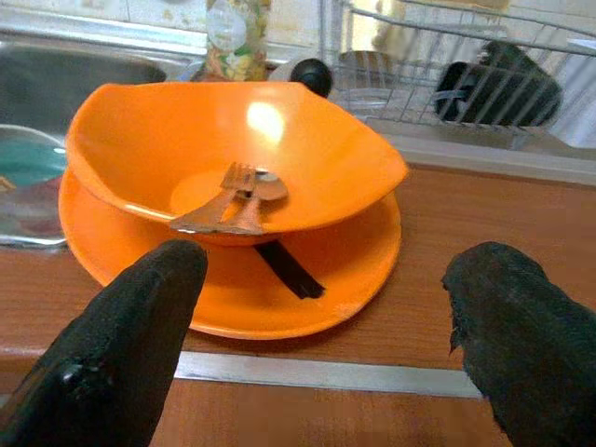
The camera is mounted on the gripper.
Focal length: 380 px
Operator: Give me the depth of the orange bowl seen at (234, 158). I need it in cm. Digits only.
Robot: 30.2
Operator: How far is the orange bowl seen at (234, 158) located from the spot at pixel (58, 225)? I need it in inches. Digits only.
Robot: 5.2
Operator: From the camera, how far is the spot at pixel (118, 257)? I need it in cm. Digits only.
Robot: 20.9
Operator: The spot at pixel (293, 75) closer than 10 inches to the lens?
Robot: No.
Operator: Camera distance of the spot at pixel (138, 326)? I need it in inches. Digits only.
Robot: 2.5
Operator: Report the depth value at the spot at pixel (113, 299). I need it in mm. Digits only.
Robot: 67
